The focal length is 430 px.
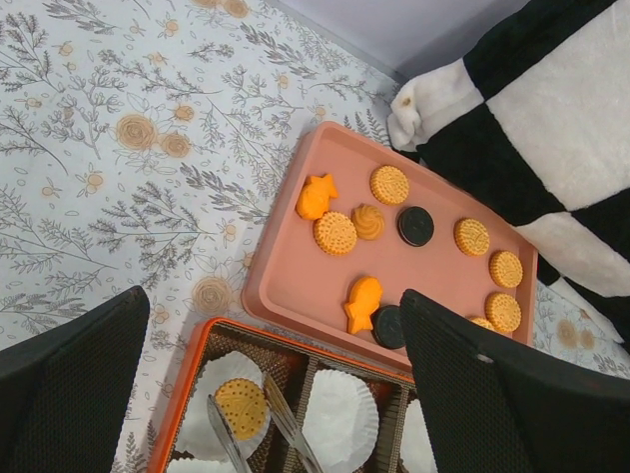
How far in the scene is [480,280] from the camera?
1.791 feet

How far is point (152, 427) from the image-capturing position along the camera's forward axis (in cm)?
36.2

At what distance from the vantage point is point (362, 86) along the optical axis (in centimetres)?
56.9

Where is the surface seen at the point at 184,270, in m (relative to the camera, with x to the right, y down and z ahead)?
(-0.127, 0.033, 0.408)

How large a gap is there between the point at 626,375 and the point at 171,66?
0.74 metres

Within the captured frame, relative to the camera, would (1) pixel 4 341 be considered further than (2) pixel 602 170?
No

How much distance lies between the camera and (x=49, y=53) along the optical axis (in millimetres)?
403

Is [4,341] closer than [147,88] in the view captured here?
Yes

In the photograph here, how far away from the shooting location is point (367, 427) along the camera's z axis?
43.6cm

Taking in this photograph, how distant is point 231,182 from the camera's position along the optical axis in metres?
0.45

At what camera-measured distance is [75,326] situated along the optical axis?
102mm

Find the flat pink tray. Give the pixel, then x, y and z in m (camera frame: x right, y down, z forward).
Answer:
(306, 288), at (-0.010, 0.053, 0.442)

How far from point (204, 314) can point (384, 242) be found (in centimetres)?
21.8

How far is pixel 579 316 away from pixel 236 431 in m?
0.52

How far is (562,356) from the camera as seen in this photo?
60.2cm

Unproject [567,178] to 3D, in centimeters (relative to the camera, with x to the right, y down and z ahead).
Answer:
(25.0, -5.7, 44.6)

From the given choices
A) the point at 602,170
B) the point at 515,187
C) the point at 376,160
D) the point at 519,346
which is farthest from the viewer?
the point at 376,160

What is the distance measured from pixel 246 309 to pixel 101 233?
0.15m

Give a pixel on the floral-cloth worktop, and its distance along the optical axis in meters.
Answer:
[6,148], 0.365 meters
